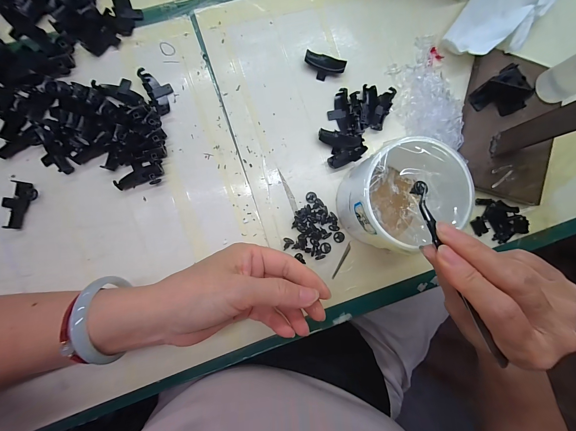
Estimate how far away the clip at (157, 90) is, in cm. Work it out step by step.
Endpoints: (141, 67), (164, 115)
Physical size ≈ 5.0 cm
Apparent size = √((164 − 141)² + (115 − 67)²) = 53 px
Focal length ≈ 250 px
Distance from the camera = focal length × physical size / apparent size = 250 × 5.0 / 53 = 23.6 cm
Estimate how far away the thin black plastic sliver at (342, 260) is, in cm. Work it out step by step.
Endpoints: (350, 242), (332, 279)
Physical size ≈ 4.1 cm
Apparent size = √((350 − 332)² + (279 − 242)²) = 41 px
Distance from the camera = focal length × physical size / apparent size = 250 × 4.1 / 41 = 25.0 cm
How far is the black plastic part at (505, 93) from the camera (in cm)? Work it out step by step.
Endpoints: (475, 111), (523, 75)
Physical size ≈ 6.1 cm
Apparent size = √((523 − 475)² + (111 − 75)²) = 60 px
Distance from the camera = focal length × physical size / apparent size = 250 × 6.1 / 60 = 25.4 cm
